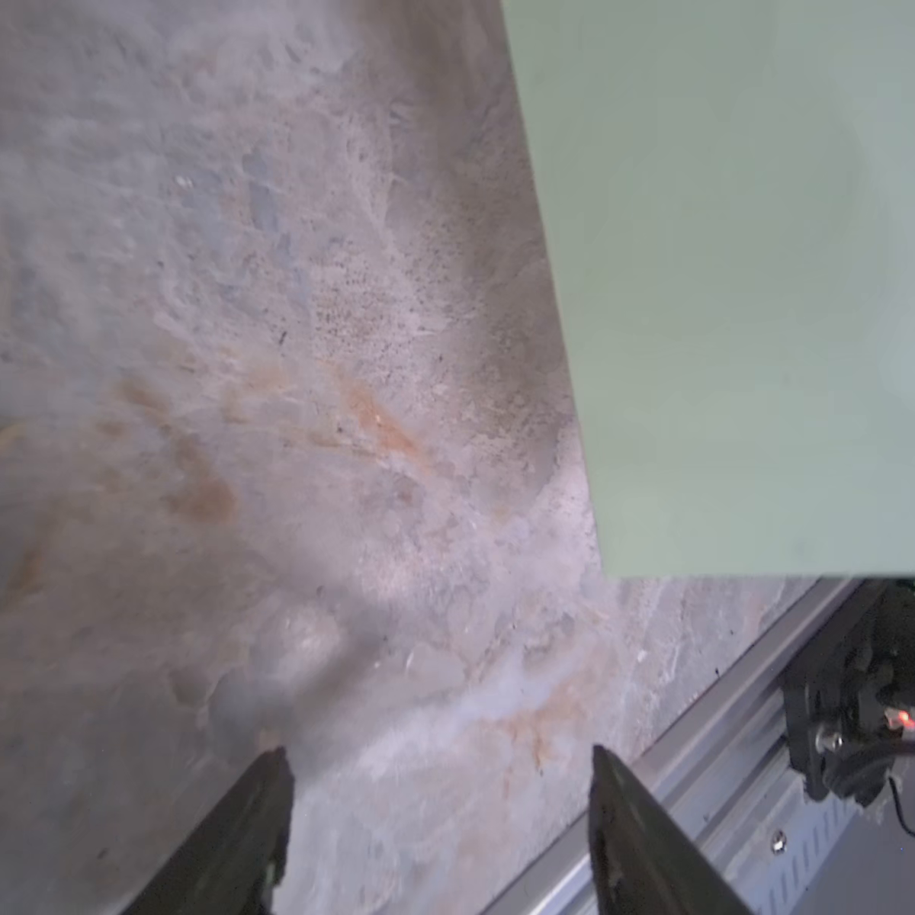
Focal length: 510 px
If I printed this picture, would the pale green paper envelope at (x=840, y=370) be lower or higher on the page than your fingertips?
higher

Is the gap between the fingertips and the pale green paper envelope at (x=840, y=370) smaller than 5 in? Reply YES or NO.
YES

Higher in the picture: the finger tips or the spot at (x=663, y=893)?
the finger tips

